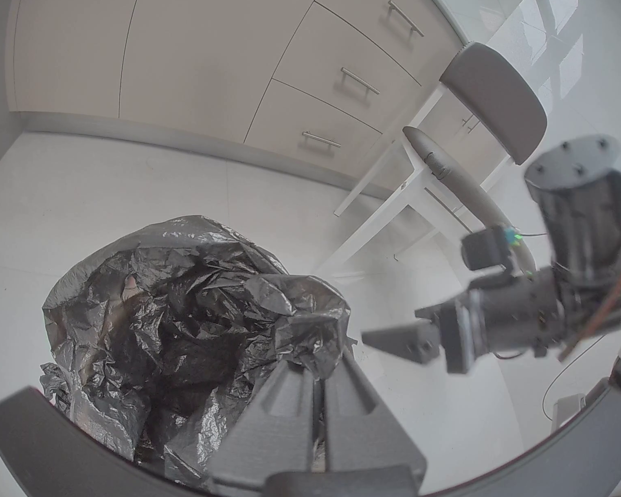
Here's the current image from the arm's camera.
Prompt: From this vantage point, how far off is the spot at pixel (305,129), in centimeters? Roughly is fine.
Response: about 60 centimeters

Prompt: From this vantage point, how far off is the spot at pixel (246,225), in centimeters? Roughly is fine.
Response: about 58 centimeters

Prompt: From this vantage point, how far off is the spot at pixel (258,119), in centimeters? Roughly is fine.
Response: about 53 centimeters

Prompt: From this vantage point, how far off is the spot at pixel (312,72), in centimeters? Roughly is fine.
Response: about 45 centimeters

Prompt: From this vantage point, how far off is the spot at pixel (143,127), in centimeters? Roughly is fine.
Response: about 48 centimeters

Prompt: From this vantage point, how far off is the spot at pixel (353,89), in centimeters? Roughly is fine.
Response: about 51 centimeters

